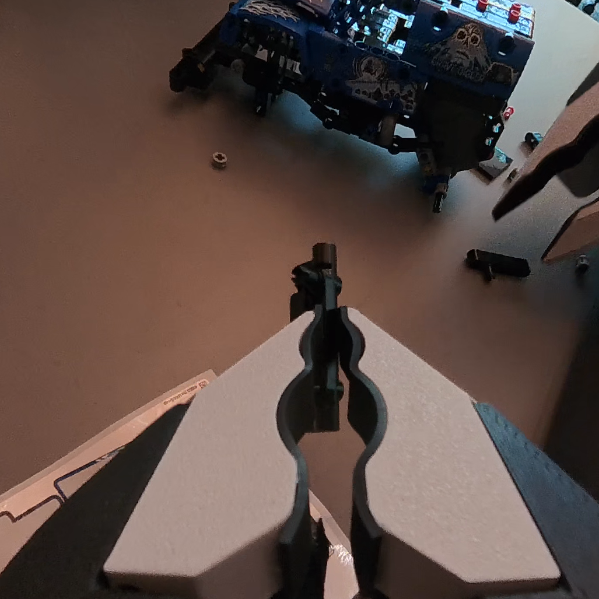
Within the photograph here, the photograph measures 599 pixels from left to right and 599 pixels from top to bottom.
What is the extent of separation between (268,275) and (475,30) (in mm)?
147

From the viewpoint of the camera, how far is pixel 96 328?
0.190m

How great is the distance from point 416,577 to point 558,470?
32 millimetres

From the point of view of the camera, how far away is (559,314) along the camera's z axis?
10.22 inches

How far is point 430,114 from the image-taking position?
260 millimetres

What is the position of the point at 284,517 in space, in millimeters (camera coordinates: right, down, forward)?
(-2, 34, 68)

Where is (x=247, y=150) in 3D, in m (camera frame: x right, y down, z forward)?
(-0.027, -0.078, 0.274)

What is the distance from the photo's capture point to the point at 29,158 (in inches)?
9.19

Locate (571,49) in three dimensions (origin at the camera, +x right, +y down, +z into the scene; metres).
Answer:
(0.269, -0.239, 0.482)

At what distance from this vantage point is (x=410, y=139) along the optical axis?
277mm

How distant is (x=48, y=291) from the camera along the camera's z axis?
0.195 m

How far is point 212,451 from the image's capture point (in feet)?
0.270

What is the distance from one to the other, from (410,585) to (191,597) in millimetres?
31

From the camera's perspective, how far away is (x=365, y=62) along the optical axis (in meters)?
0.249

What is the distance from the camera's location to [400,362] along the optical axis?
0.105 m
